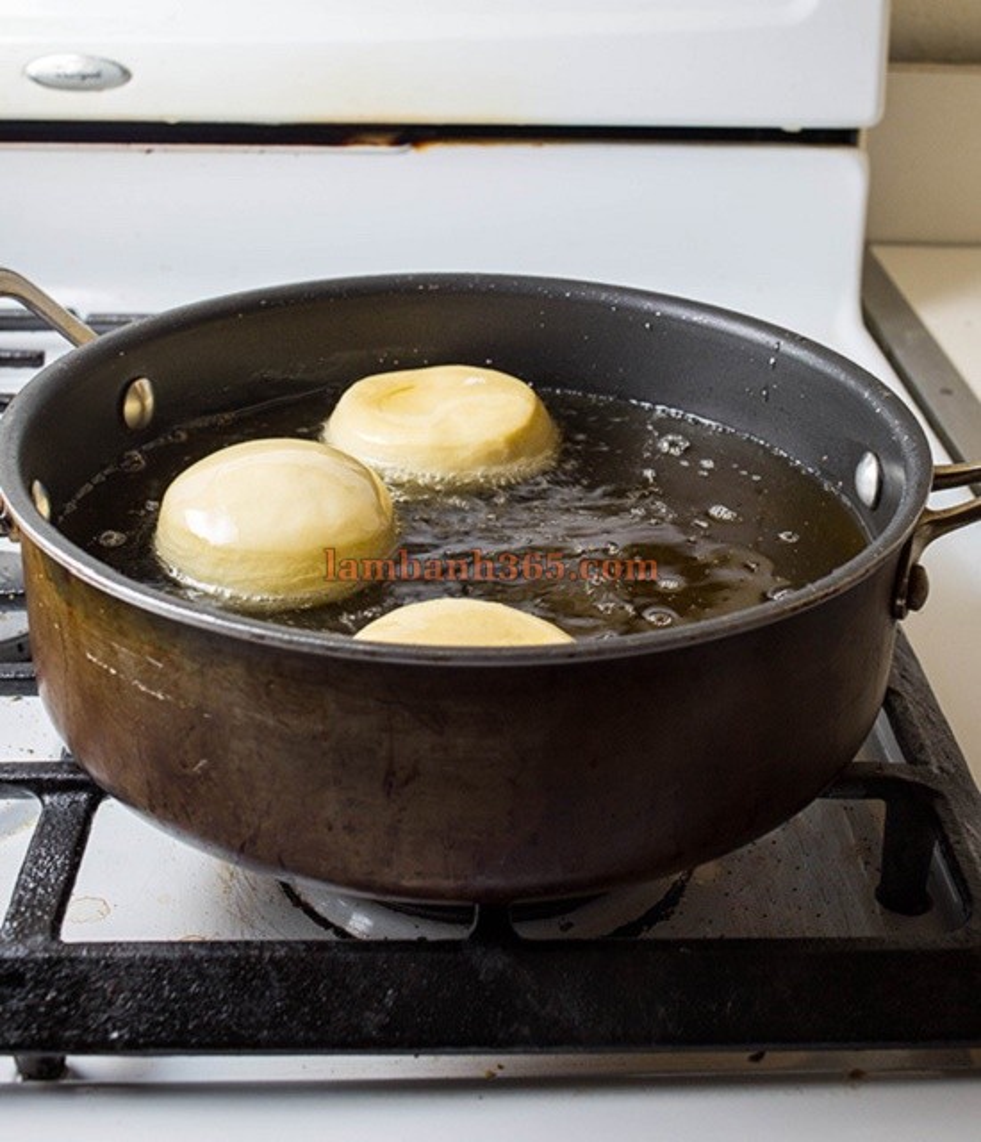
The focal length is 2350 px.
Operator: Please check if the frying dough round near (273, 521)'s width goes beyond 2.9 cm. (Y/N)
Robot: Y
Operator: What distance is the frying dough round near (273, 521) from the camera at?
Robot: 72.6 cm
